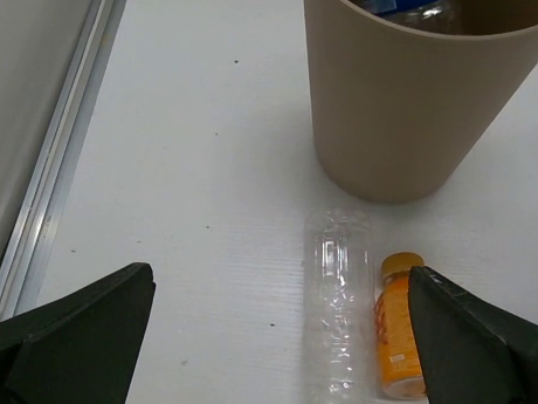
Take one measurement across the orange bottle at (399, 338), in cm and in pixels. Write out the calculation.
Physical size ≈ 12.4 cm
Edges: (399, 253), (400, 398)
Apparent size = √((400 - 399)² + (398 - 253)²) = 145 px
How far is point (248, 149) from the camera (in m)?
0.501
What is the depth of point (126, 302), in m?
0.129
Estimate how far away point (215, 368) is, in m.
0.415
